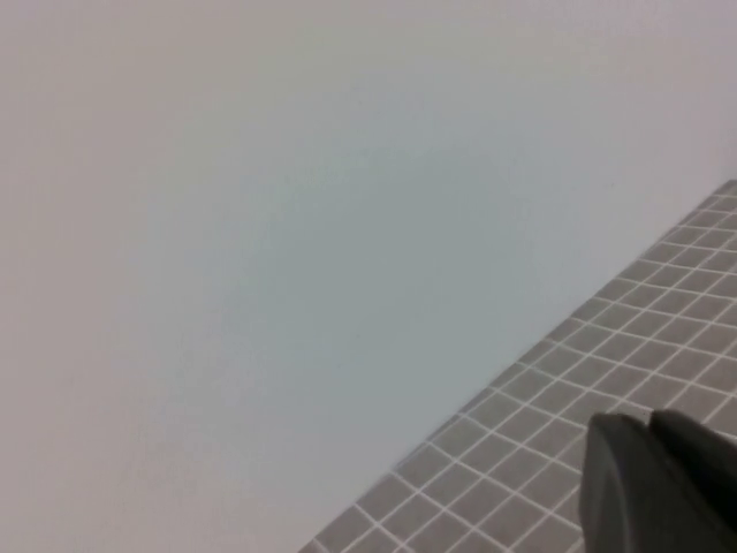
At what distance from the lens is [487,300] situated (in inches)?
26.06

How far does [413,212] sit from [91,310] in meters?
0.267

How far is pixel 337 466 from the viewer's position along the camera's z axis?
596mm

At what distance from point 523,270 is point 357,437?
0.233m

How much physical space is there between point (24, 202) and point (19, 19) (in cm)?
10.2

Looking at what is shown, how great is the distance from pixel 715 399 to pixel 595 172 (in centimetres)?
25.9

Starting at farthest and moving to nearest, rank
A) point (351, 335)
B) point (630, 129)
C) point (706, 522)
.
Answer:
point (630, 129), point (351, 335), point (706, 522)

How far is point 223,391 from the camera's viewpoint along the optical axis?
515mm

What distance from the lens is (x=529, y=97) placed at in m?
0.638

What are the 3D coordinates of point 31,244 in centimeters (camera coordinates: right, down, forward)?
(-19.7, -2.4, 41.6)

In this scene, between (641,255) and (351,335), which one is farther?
(641,255)

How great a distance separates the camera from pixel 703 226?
0.826 m

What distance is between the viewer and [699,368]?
0.610 meters

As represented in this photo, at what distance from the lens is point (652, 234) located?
2.605ft

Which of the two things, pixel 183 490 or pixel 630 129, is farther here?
pixel 630 129

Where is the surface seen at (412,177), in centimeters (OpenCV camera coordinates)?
(4.0, -8.9, 57.5)

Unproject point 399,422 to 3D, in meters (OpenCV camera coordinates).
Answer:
(0.031, 0.124, 0.627)

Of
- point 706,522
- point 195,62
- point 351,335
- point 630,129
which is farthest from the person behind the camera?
point 630,129

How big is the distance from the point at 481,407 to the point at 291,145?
0.318 m

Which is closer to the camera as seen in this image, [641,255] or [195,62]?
[195,62]

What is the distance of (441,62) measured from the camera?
1.862 ft

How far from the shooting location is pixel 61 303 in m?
0.434

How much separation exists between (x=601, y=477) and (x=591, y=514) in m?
0.011
